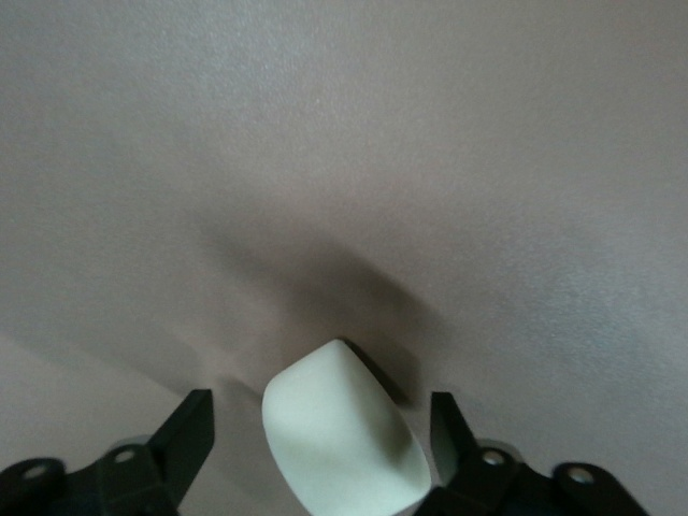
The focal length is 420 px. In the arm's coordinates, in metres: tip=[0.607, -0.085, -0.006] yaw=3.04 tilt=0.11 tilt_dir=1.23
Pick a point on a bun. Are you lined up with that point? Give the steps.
Bun: at (344, 447)
Going straight down, the gripper lands at: (321, 420)
Offset right in the picture ≈ 0.010 m
Offset up in the picture ≈ 0.009 m (measured in the arm's xy plane; from this camera angle, the point appears below the landing spot)
Picture right, in the arm's axes = (cos(yaw), sin(yaw)) = (cos(3.04), sin(3.04)) = (-0.995, 0.101)
Picture up, in the arm's axes = (-sin(yaw), cos(yaw)) = (-0.101, -0.995)
Move = offset right · picture right + offset up · picture up = 0.010 · (-0.995, 0.101) + 0.009 · (-0.101, -0.995) = (-0.011, -0.008) m
Goal = tip + move = (0.607, -0.085) + (-0.011, -0.008) = (0.596, -0.093) m
Distance to move = √((-0.011)² + (-0.008)²) = 0.014 m
Lined up (within 0.02 m)? 0.014 < 0.02, so yes
